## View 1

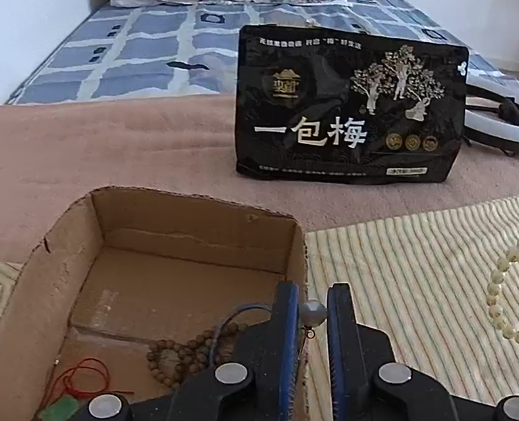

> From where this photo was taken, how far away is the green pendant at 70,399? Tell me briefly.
The green pendant at 70,399 sits about 0.222 meters away.
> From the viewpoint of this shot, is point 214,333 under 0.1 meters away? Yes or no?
No.
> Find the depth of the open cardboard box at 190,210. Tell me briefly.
The camera is 0.290 meters from the open cardboard box at 190,210.
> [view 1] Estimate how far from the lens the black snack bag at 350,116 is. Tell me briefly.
About 0.382 meters.
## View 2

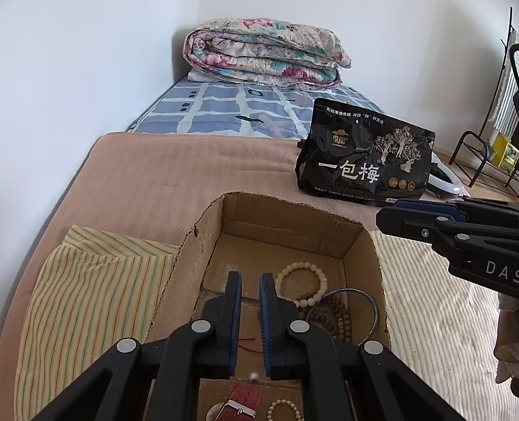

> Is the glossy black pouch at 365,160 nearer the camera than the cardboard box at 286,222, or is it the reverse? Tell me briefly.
The cardboard box sits closer.
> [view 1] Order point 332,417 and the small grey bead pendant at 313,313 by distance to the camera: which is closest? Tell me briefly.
Looks like the small grey bead pendant at 313,313.
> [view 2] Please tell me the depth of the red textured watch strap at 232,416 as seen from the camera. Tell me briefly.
Close to 0.101 meters.
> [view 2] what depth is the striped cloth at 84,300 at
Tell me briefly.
Its depth is about 0.185 meters.
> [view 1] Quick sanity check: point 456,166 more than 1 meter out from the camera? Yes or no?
No.
